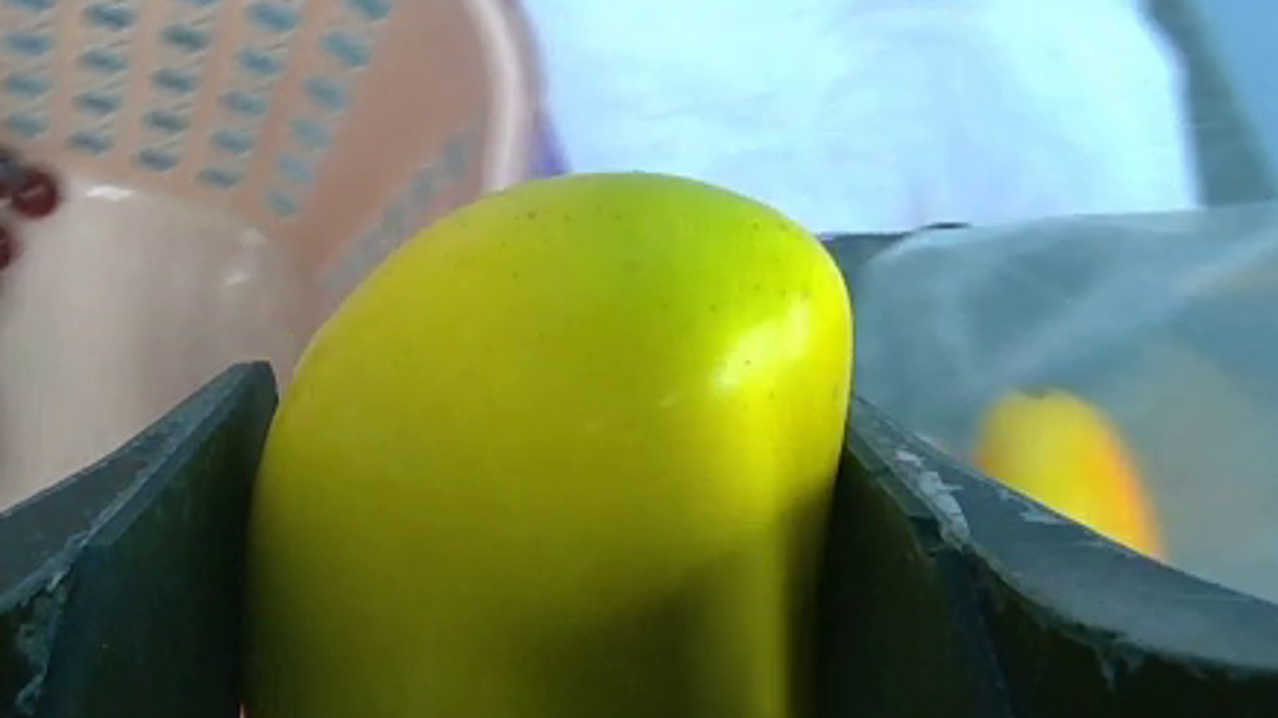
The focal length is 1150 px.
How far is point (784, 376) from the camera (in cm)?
10.5
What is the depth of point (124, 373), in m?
0.377
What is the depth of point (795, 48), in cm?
55.6
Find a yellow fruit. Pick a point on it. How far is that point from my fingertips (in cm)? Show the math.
Where the fingertips would meet: pixel (527, 389), depth ≈ 14.9 cm
Yellow fruit: pixel (549, 461), depth ≈ 10.0 cm
Forward = object depth - fingertip depth = 10.0 - 14.9 = -4.9 cm
Right of the fingertips ≈ 0.3 cm
Down from the fingertips ≈ 0.0 cm
Total distance = sqrt(forward^2 + right^2 + down^2) = sqrt((-4.9)^2 + 0.3^2 + 0.0^2) = 4.9 cm
